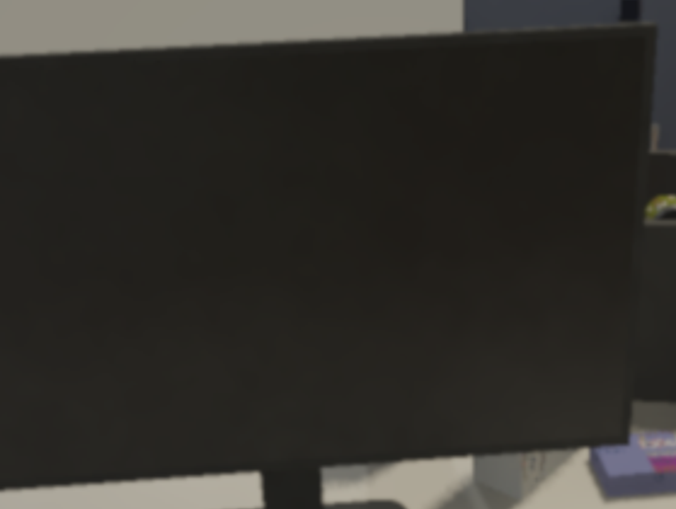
Q: Identify whichever of the monitor near (265,279) and the box near (643,466) lies farther from the camera.
A: box
Q: I want the one farther from the camera, the spot at pixel (497,1) or the spot at pixel (54,141).
A: spot at pixel (497,1)
Q: i need the depth for the spot at pixel (551,61)
Use inches. Leave out the unit.
A: 31.9
Q: Measure how far the spot at pixel (522,391) and the monitor near (265,279) are from each other. Use inches. Leave out the unit.
A: 9.7
Q: Please verify whether the lens is less than 70 inches from the spot at pixel (374,282). Return a boolean.
A: true
Q: From the camera, how far is the spot at pixel (386,59), in inches? Leave out the unit.
A: 31.7
Q: Camera distance of the spot at pixel (522,391), in inches? Leave out the unit.
A: 36.4
